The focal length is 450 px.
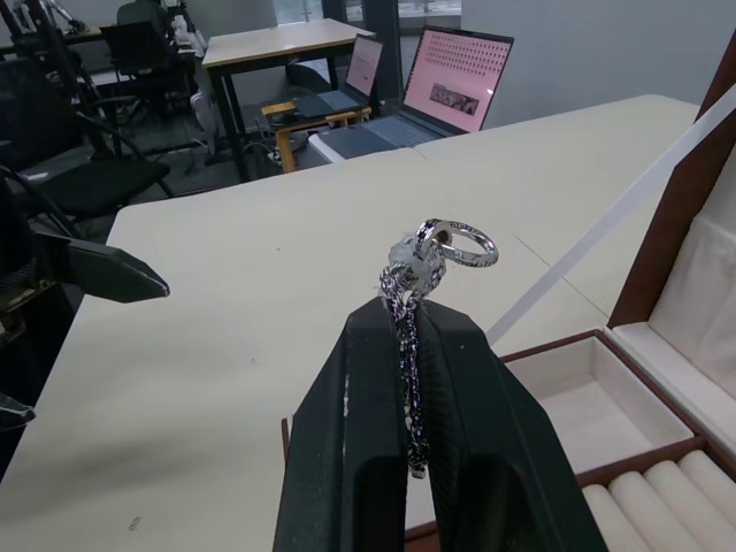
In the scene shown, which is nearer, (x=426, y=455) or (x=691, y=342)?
(x=426, y=455)

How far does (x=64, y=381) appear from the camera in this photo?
1.065 ft

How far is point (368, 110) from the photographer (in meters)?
1.406

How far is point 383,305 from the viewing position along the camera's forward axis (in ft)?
0.298

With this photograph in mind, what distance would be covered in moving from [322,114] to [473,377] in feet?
4.634

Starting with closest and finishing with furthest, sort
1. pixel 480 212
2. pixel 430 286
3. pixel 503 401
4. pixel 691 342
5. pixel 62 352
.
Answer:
pixel 503 401, pixel 430 286, pixel 691 342, pixel 62 352, pixel 480 212

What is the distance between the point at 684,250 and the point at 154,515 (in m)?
0.287

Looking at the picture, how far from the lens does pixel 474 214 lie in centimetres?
43.5

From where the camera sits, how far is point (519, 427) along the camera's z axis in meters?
0.064

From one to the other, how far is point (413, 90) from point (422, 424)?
110.8 centimetres

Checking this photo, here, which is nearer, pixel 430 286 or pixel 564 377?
pixel 430 286

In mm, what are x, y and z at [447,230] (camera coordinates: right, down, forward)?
(18, -10, 103)

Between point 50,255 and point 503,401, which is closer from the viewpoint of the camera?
point 503,401

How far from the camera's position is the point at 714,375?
19.2 cm

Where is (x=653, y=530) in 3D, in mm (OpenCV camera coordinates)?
(96, 86, 148)

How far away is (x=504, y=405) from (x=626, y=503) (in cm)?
13.5

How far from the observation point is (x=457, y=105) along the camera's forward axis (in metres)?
0.958

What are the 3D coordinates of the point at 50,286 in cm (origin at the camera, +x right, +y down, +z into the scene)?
(-14.8, 0.7, 20.8)

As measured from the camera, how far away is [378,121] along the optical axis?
1.092 meters

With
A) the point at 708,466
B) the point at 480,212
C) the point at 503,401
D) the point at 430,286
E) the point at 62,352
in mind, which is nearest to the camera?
the point at 503,401

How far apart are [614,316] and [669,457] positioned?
0.241 ft

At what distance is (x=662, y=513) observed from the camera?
0.500ft

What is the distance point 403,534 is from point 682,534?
140 mm
